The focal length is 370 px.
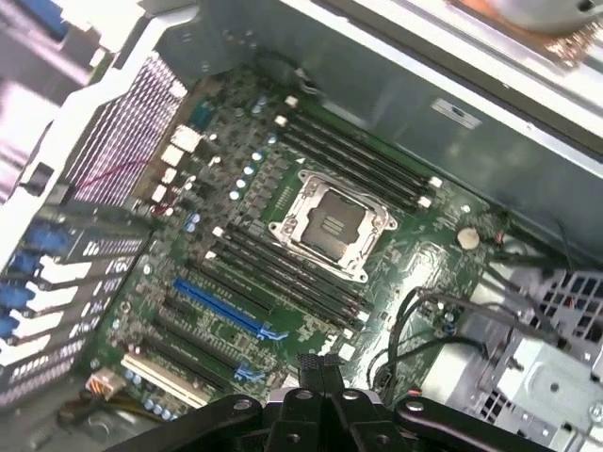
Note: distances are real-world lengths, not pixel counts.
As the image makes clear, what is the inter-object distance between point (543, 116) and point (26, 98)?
0.44 metres

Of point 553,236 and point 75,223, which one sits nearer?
point 75,223

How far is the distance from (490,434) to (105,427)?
31.2 centimetres

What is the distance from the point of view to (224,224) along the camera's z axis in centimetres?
34.2

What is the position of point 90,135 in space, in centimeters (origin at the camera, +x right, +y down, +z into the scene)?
(-12.1, -5.5, 21.2)

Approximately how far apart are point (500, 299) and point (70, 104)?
0.38m

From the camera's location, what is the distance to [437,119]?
0.25 m

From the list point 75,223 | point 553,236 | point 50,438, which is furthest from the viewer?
point 553,236

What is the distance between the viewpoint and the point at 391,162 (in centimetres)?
34.1

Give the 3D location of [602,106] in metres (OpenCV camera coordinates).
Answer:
(0.299, -0.122, 0.363)

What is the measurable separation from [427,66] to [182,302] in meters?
0.28

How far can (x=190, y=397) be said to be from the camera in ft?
1.07

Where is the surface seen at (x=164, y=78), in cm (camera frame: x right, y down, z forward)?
(-10.0, -11.1, 26.9)

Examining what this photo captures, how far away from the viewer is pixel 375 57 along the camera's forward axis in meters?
0.20

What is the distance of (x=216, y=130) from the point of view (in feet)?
1.14

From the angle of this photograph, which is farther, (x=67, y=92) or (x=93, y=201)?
(x=67, y=92)

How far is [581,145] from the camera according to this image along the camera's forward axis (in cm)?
19.4

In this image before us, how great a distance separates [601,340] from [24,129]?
531 millimetres

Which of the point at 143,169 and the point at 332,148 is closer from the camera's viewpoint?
the point at 143,169

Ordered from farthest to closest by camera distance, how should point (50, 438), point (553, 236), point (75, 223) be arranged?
point (553, 236) → point (50, 438) → point (75, 223)

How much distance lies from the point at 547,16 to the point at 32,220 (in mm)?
455

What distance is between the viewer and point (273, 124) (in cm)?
34.6

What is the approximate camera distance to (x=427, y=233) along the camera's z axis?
34.1cm
